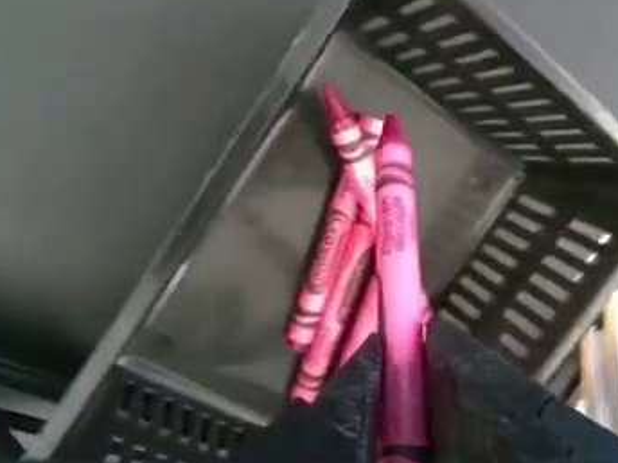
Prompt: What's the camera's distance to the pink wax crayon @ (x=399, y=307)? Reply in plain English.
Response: Close to 0.106 m.

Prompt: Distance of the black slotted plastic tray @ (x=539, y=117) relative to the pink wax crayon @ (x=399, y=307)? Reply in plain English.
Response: Somewhere around 0.079 m.

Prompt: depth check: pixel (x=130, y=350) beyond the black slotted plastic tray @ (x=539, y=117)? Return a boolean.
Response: True

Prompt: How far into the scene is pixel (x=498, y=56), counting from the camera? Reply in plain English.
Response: Close to 0.135 m.

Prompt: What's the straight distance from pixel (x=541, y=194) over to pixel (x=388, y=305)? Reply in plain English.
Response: 0.103 m or so.

